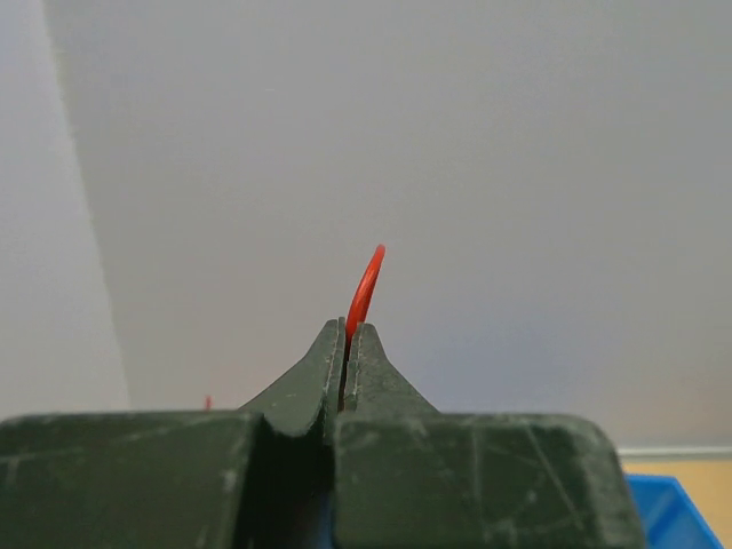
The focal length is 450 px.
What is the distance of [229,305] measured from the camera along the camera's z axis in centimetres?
57.6

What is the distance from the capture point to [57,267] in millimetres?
421

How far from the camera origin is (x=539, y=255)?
599 mm

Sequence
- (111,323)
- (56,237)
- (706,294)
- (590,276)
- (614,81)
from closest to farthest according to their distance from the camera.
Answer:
(56,237) → (614,81) → (111,323) → (590,276) → (706,294)

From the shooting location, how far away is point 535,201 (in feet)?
1.831

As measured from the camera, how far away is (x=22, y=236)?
364 millimetres

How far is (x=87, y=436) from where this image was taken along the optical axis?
0.034 metres

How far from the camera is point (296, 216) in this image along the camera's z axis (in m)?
0.525

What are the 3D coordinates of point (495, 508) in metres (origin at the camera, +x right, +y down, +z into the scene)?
(0.009, 0.015, 0.030)

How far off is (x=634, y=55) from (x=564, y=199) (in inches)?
6.64

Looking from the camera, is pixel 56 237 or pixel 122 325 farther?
pixel 122 325

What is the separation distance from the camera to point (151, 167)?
0.472m

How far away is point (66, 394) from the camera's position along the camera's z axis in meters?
0.449

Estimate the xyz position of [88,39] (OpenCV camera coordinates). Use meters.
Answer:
(-0.256, -0.220, 0.403)

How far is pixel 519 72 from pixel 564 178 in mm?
145

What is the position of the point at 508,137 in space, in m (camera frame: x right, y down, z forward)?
(0.159, -0.164, 0.511)

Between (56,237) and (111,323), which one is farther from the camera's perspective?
(111,323)

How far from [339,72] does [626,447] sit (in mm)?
841

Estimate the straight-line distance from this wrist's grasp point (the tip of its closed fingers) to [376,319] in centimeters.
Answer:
47.1

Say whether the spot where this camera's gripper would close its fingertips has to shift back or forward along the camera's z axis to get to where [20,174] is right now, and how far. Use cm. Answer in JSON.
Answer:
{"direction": "forward", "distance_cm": 20.7}

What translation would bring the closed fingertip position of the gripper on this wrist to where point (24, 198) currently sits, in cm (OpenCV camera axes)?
(-27.8, -8.4, 21.5)

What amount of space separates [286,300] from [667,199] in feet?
1.689

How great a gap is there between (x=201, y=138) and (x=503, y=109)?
12.89 inches

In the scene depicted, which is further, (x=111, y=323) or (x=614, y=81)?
(x=111, y=323)

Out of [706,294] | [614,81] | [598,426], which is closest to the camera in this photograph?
[614,81]

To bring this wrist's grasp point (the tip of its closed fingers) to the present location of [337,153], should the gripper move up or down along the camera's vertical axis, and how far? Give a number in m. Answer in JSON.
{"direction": "up", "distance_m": 0.156}

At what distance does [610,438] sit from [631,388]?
128 millimetres
